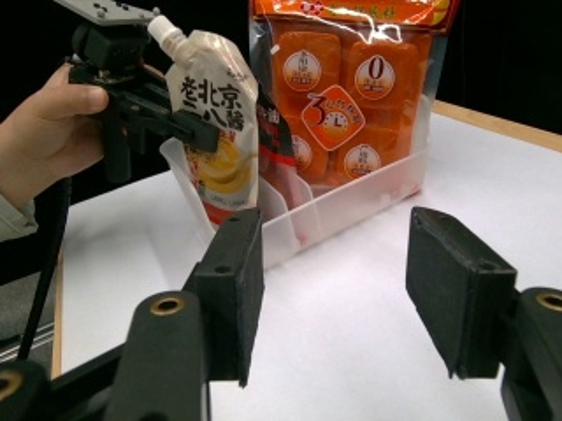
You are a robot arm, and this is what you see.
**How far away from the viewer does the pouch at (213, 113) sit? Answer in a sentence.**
In camera coordinates, the pouch at (213, 113) has a depth of 30.0 centimeters.

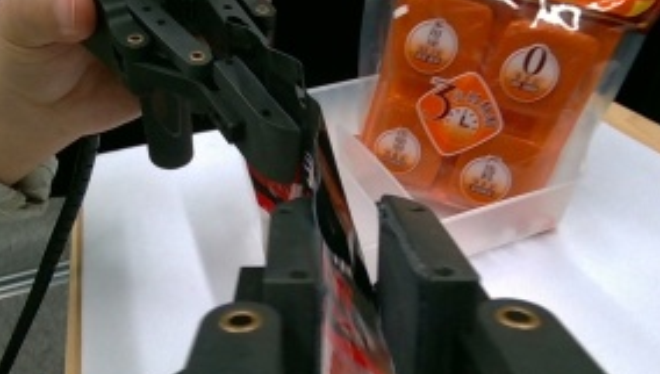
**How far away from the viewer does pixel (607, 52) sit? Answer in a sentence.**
In camera coordinates, pixel (607, 52) has a depth of 33.1 centimeters.

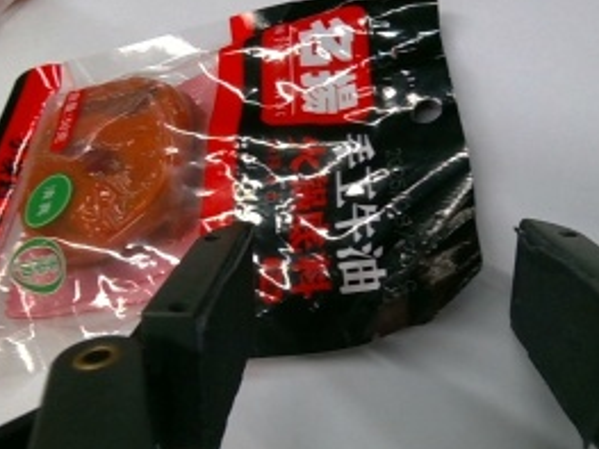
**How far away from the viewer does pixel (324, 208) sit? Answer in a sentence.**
In camera coordinates, pixel (324, 208) has a depth of 12.3 centimeters.

